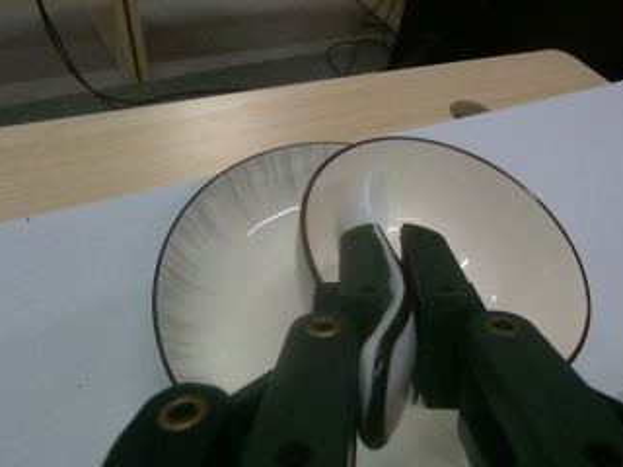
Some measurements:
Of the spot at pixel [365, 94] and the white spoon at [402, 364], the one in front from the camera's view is the white spoon at [402, 364].
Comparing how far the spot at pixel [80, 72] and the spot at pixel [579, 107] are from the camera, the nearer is the spot at pixel [579, 107].
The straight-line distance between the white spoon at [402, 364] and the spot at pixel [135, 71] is 1.469 m.
